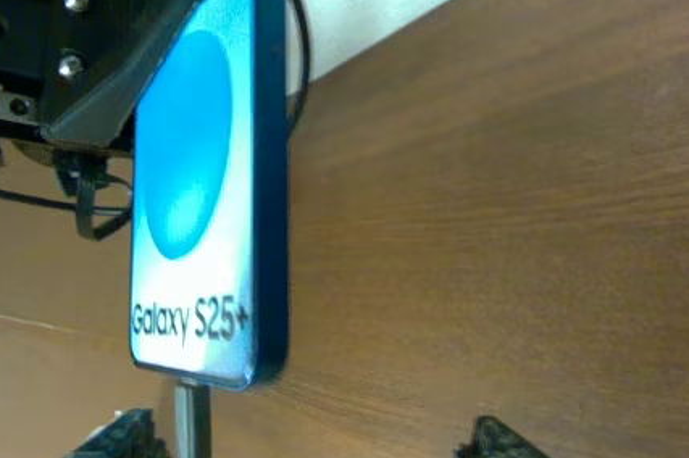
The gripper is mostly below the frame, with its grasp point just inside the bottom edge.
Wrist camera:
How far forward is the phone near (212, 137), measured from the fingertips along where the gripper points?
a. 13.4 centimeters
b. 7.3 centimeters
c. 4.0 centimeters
c
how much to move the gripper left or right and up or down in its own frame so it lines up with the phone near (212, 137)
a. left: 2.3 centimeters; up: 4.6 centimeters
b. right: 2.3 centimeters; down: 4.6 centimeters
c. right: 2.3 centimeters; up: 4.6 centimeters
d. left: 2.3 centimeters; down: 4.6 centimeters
a
